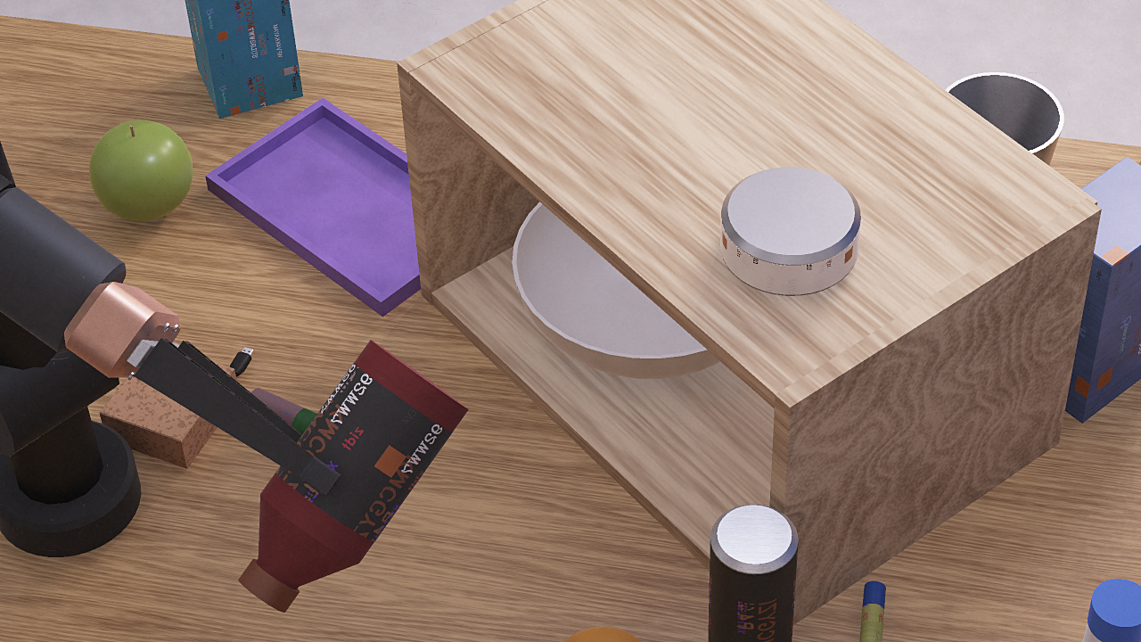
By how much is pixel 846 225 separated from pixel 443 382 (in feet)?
1.276

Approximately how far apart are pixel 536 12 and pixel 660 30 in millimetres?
88

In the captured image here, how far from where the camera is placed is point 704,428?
168.1 centimetres

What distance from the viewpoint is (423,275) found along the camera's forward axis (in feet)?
5.813

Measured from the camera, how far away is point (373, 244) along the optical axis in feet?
5.998

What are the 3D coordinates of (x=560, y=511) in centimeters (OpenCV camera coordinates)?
(-0.7, 13.0, 165.1)

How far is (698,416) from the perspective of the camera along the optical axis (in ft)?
5.540

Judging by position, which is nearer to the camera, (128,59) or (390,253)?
(390,253)

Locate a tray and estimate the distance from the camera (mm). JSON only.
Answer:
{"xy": [331, 201], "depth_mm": 1861}

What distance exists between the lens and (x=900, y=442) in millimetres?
1526

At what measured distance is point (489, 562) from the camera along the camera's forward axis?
1623 millimetres

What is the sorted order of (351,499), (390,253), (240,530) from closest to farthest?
(351,499)
(240,530)
(390,253)

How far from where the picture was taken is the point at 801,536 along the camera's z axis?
1.514m

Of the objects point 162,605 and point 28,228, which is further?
point 162,605

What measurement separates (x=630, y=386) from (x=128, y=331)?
0.566 m

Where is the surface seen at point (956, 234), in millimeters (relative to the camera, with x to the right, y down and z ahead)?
(240, -53, 1503)

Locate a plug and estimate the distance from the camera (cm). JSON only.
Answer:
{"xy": [242, 360], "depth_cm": 174.5}

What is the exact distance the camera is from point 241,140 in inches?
75.47

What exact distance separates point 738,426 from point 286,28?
1.647ft
